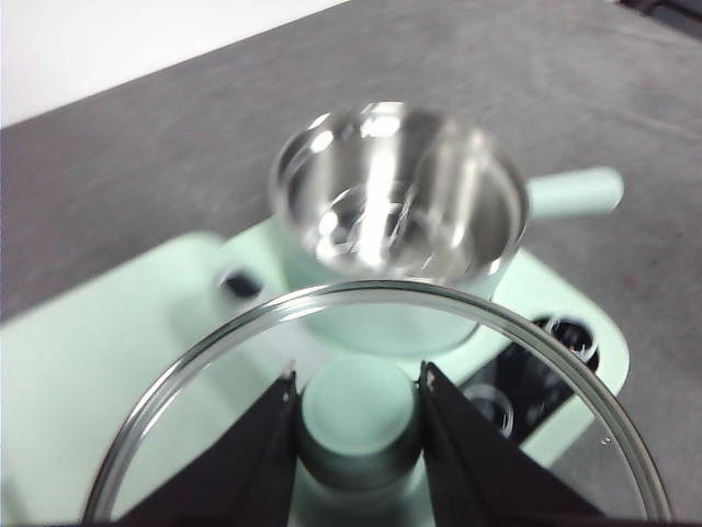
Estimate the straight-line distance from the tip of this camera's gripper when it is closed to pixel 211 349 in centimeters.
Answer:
7.6

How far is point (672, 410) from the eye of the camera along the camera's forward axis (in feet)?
1.234

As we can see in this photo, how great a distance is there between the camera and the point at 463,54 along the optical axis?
653 millimetres

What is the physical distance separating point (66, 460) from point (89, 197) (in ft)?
0.952

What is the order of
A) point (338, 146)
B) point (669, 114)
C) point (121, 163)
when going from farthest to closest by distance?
point (669, 114), point (121, 163), point (338, 146)

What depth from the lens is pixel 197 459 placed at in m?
0.082

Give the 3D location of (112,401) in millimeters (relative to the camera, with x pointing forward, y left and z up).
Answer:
(267, 132, -73)

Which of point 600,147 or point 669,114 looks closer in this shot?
point 600,147

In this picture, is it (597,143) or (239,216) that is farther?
(597,143)

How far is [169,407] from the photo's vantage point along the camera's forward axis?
266mm

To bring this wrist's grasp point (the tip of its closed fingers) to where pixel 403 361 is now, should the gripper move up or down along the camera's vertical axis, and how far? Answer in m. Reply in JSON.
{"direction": "down", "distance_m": 0.034}

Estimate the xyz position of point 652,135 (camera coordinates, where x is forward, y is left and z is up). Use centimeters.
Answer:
(57.3, -33.5, 14.7)

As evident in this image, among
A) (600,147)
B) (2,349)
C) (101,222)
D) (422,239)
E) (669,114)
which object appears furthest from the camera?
(669,114)

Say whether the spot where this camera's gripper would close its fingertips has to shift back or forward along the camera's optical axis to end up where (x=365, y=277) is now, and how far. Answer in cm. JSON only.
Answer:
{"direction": "forward", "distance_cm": 13.9}

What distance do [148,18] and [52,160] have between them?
0.192 meters

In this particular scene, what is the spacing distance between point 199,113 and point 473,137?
33.7cm

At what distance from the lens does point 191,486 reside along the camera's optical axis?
2.94 inches

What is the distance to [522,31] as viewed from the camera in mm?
697

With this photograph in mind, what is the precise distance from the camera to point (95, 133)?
0.519 meters

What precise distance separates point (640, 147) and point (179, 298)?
1.687ft

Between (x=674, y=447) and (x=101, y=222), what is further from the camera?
(x=101, y=222)

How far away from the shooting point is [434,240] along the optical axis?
0.366m

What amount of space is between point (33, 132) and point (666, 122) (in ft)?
2.301

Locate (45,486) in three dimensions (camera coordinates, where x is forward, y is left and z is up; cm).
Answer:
(24.0, 15.1, -10.7)

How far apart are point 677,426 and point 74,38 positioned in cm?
64.9

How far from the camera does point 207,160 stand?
504 mm

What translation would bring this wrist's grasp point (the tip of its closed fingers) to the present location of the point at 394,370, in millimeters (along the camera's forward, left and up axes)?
(0, -8, 3)
